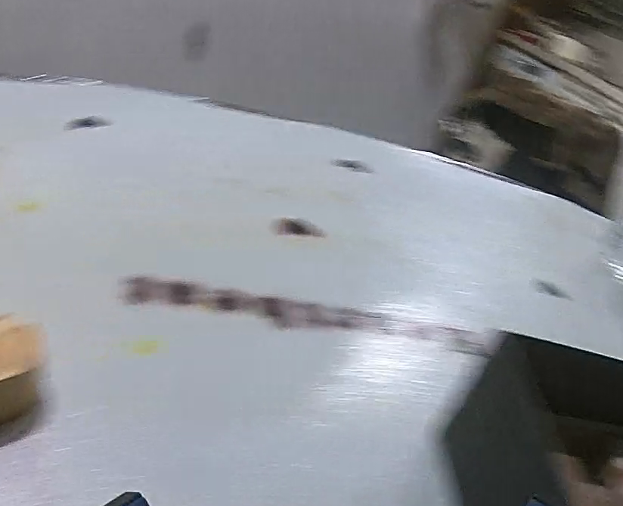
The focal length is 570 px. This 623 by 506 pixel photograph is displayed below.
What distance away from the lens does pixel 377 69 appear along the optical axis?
1.150m

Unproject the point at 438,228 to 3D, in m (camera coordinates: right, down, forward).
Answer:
(0.109, -0.023, 0.484)

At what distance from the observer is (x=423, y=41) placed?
1.128m

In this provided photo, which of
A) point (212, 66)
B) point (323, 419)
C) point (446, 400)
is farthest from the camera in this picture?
point (212, 66)

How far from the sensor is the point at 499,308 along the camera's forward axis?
0.399 metres

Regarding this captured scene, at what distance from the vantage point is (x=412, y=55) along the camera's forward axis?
1.144m

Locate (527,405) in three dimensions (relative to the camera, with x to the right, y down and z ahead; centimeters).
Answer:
(8.0, 5.4, 19.4)

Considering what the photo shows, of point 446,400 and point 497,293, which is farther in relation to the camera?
point 497,293

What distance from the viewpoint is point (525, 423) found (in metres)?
0.192

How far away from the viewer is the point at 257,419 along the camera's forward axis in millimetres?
240

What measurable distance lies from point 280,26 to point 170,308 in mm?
931

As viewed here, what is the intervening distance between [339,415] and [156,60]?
0.997 metres

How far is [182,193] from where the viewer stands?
39.9 centimetres

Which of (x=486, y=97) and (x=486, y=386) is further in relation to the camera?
(x=486, y=97)

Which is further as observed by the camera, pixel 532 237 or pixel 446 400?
pixel 532 237

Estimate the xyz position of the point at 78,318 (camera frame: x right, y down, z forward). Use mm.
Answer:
(-114, 28, 260)

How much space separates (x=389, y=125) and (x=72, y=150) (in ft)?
2.968

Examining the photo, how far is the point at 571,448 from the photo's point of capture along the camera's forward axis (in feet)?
0.896

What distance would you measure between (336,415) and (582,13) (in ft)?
11.281

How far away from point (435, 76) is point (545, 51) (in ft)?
5.856

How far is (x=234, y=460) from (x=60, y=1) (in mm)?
1071

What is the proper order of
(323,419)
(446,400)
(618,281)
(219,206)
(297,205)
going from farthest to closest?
1. (618,281)
2. (297,205)
3. (219,206)
4. (446,400)
5. (323,419)

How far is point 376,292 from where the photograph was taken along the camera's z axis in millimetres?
362
